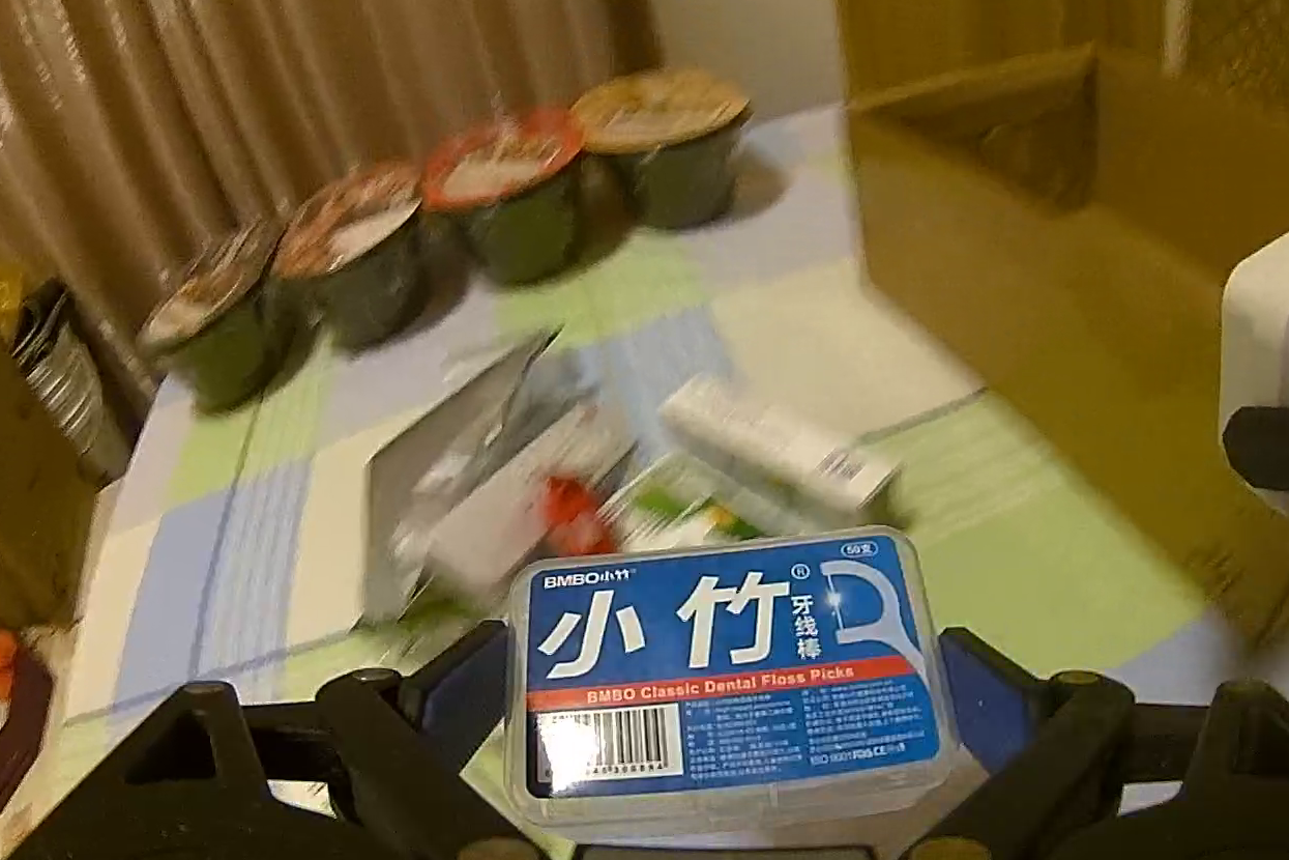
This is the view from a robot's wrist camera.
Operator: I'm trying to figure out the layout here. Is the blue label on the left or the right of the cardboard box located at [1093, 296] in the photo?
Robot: left
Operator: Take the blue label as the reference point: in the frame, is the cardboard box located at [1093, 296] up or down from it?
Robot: up
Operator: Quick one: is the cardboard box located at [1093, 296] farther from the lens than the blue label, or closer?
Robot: farther
